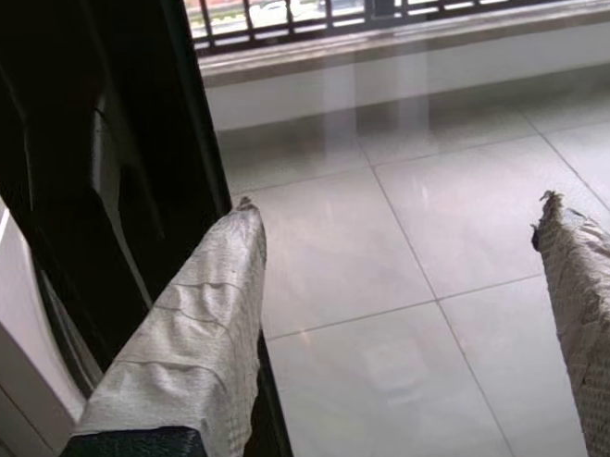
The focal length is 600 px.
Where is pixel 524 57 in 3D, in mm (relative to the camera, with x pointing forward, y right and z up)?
(1982, 738, 573)

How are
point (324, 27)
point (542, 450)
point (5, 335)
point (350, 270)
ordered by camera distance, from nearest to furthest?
point (5, 335)
point (542, 450)
point (350, 270)
point (324, 27)

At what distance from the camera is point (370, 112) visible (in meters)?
2.052

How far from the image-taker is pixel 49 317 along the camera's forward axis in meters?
0.812

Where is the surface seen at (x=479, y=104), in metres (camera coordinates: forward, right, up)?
(2.016, 0.594, 0.422)

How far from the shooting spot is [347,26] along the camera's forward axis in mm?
2053

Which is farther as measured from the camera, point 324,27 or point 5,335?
point 324,27

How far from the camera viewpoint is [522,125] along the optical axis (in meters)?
1.918

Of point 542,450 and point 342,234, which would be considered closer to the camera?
point 542,450

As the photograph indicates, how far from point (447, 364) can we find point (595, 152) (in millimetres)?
888

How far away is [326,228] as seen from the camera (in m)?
1.727

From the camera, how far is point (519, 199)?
5.590 feet

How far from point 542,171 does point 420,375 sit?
0.791 meters

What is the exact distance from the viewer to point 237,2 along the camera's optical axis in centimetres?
204.8

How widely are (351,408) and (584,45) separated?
1457mm

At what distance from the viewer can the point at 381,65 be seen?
196.3 cm

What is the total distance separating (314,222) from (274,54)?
0.606 metres

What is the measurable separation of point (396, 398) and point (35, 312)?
2.693ft

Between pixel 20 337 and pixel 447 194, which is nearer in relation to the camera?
pixel 20 337

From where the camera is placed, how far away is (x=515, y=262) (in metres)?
1.544

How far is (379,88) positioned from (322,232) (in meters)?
0.600

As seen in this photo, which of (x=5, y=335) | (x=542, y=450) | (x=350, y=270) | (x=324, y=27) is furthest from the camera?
(x=324, y=27)

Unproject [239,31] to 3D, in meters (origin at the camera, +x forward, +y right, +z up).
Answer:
(2.098, -0.219, 0.669)
